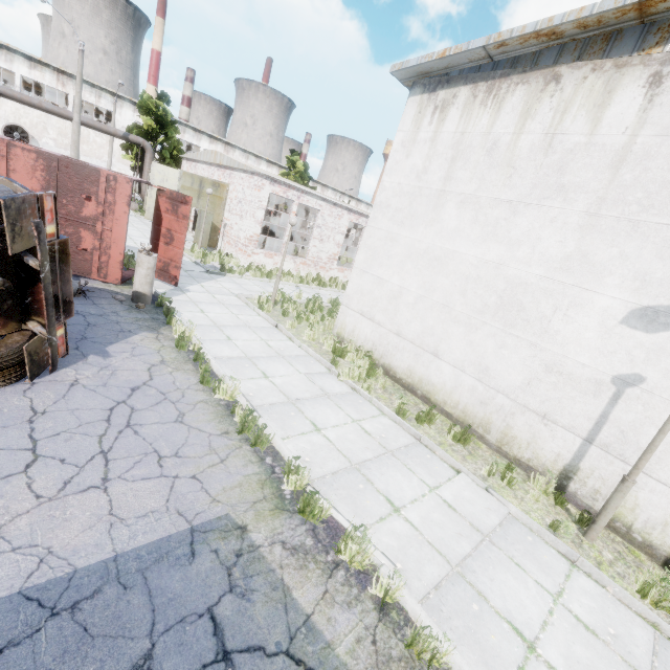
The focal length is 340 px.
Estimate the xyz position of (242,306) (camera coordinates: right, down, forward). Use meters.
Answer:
(-3.35, -1.04, 12.11)

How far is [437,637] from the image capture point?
11.1 ft

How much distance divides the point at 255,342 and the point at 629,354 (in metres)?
8.22

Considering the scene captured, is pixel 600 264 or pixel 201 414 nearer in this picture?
pixel 201 414

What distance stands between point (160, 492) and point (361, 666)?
2825 millimetres

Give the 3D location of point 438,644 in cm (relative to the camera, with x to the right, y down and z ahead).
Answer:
(100, 300, 325)

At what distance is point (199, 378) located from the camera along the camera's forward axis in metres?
6.55

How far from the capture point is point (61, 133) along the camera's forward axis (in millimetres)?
36125

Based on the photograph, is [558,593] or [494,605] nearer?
[494,605]

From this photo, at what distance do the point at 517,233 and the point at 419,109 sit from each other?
4739 mm

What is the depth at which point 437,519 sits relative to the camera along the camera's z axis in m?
5.11

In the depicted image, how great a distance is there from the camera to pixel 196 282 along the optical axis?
13.2m

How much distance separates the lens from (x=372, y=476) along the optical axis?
5578 millimetres

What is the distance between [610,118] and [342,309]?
773 centimetres

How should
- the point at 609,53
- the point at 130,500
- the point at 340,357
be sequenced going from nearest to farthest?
the point at 130,500, the point at 609,53, the point at 340,357

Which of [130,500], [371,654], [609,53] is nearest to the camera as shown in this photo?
[371,654]

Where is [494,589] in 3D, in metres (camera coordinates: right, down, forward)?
(2.03, 3.25, 4.27)

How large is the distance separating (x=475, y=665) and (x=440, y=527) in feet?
5.52

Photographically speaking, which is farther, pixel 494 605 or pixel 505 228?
pixel 505 228

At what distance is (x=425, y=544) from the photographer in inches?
181

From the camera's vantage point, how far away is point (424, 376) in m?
9.05

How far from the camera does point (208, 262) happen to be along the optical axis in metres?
16.8

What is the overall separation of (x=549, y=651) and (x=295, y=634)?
2908 millimetres
